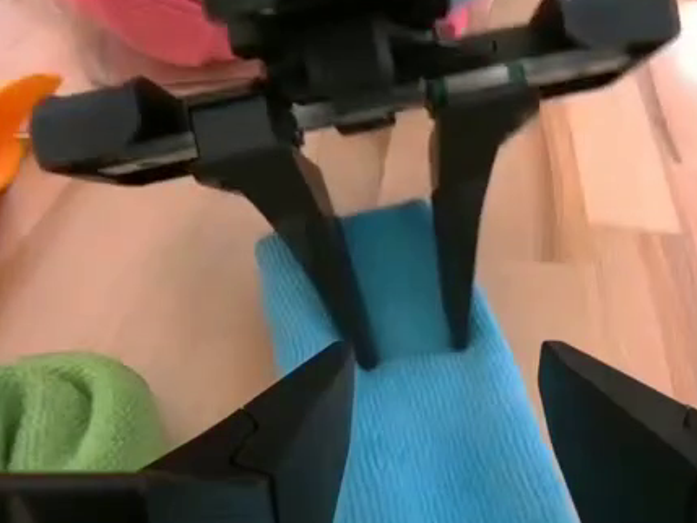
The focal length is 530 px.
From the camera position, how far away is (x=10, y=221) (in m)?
0.234

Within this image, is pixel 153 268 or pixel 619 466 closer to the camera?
pixel 619 466

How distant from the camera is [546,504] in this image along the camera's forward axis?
137mm

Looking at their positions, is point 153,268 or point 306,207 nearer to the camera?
point 306,207

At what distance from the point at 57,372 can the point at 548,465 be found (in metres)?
0.137

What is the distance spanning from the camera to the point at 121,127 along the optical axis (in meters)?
0.148

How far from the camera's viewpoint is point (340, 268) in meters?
0.165

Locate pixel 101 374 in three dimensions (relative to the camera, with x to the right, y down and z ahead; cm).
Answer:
(-6.6, 3.0, 14.9)

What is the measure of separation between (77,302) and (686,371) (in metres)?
0.219

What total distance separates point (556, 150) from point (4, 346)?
244mm

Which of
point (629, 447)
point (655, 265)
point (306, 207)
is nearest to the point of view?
point (629, 447)

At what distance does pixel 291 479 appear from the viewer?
0.065 meters

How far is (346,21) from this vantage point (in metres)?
0.148

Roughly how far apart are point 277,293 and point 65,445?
78 millimetres

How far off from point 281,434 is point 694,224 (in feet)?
0.730

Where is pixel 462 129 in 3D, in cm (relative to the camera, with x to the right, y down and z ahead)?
(3.3, -3.8, 14.8)

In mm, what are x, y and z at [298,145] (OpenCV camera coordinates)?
(-15, -36, 169)

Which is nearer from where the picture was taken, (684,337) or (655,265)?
(684,337)

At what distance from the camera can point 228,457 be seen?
0.062m

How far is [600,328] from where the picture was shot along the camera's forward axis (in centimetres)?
18.3

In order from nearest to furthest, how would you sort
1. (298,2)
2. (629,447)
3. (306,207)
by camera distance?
(629,447) → (298,2) → (306,207)

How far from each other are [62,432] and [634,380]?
0.131 meters

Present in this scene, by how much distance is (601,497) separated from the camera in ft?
0.252
